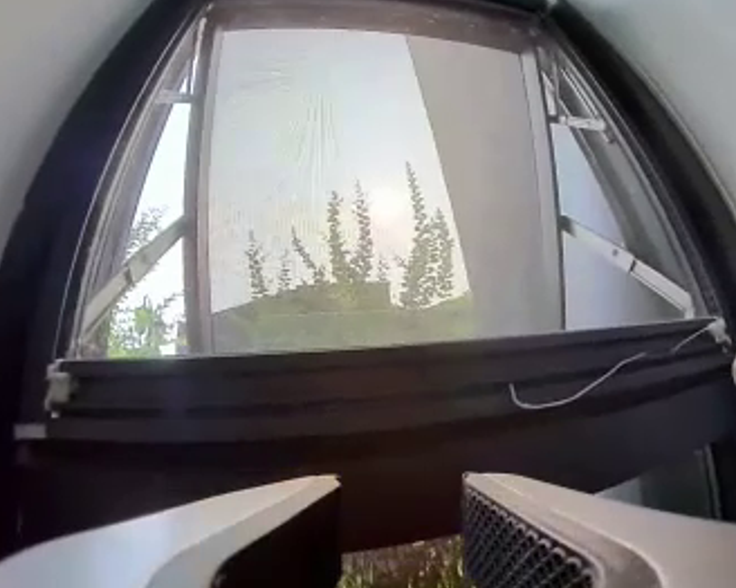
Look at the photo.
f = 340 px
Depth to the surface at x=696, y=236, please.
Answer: 32.0 centimetres
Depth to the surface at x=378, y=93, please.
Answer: 60.5 centimetres
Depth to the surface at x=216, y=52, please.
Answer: 54.9 centimetres
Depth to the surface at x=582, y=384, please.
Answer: 22.6 centimetres
